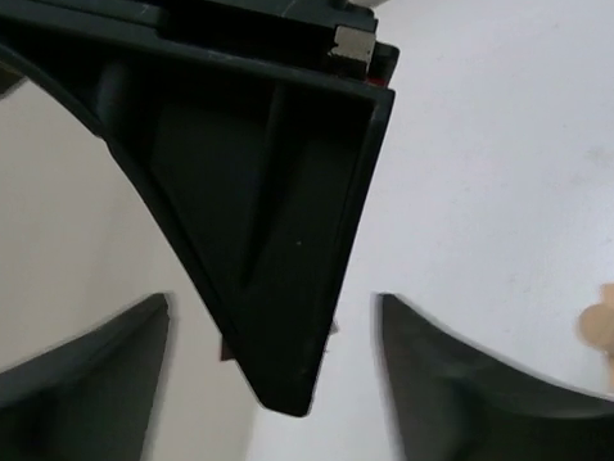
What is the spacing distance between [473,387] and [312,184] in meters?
0.06

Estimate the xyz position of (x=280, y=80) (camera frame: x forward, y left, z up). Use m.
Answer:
(0.111, 0.006, 0.033)

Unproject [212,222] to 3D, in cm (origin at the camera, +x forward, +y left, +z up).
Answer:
(12.2, 2.3, 0.2)

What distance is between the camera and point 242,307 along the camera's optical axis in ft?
0.40

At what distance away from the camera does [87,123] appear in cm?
11.8

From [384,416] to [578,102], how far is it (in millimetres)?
395

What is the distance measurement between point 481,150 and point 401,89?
0.637 feet

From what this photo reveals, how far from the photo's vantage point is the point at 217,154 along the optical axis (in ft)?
0.40

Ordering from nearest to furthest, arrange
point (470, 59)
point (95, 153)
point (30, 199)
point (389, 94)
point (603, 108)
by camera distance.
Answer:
1. point (389, 94)
2. point (603, 108)
3. point (30, 199)
4. point (95, 153)
5. point (470, 59)

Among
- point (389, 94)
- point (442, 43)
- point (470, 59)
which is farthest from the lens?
point (442, 43)

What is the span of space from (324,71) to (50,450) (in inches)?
3.70

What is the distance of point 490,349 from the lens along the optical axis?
50.3 centimetres

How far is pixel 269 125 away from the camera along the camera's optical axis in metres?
0.11

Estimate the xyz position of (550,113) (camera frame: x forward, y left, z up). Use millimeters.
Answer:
(547, -259, 124)

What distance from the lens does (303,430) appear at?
648mm

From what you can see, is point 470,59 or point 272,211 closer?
point 272,211

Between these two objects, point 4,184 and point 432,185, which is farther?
point 432,185

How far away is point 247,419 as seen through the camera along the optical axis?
0.72 m

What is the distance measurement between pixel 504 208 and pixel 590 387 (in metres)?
0.20

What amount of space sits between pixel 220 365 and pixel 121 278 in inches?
7.53

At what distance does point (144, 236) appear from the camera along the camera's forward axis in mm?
633

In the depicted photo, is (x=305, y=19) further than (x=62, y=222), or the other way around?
(x=62, y=222)

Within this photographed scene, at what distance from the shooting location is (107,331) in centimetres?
10.9
